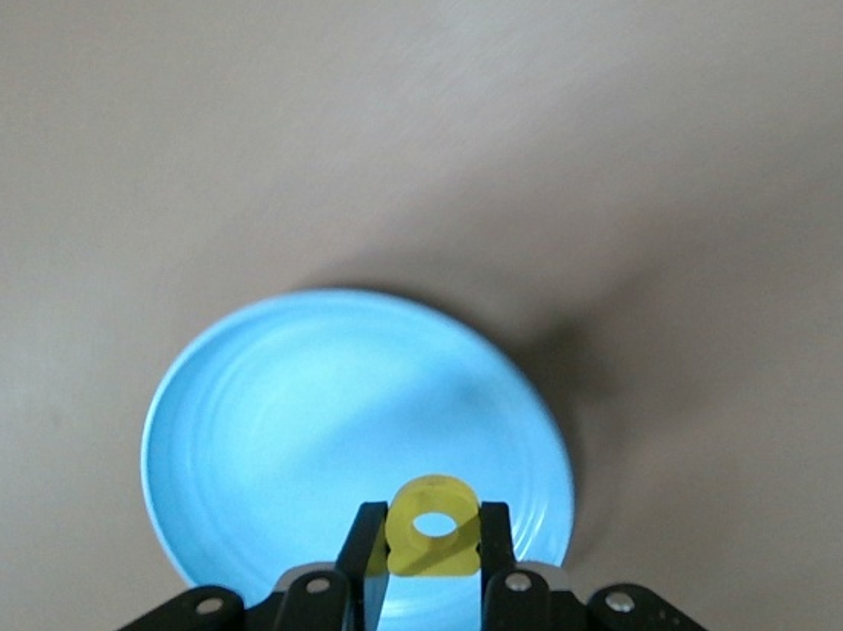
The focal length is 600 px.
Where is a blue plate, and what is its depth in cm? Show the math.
Location: (316, 400)
Edge pixels: (142, 466), (546, 411)
Span in pixels = √((546 − 142)² + (466 − 411)²) = 408 px
Real span ≈ 18.8 cm
Distance = focal length × real span / span in pixels = 600 × 18.8 / 408 = 27.6 cm
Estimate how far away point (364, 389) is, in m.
0.272
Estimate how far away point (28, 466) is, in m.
0.309
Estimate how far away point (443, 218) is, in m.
0.252
